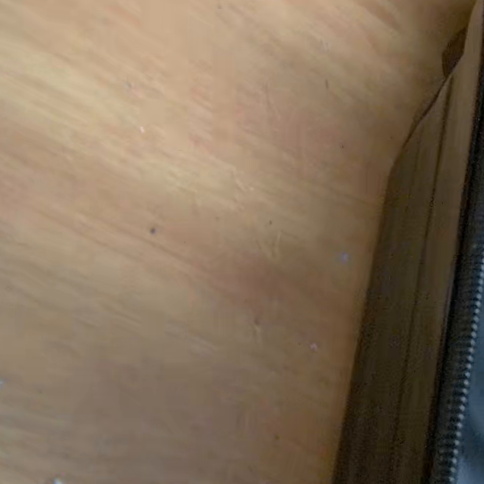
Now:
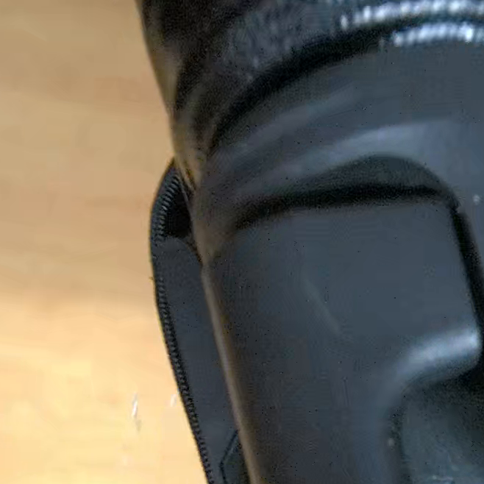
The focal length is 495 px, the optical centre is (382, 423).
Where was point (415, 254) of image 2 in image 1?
moved
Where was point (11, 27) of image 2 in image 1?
out of view
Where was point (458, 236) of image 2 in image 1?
moved
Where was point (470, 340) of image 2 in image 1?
moved
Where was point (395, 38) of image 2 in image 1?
moved
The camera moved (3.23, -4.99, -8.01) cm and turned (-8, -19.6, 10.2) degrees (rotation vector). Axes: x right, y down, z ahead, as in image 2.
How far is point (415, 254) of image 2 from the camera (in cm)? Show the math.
In image 1: it moved, so can't triangulate
Estimated depth ≈ 7.5 cm
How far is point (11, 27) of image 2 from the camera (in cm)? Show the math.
In image 1: out of view, so can't triangulate
Estimated depth ≈ 26.2 cm
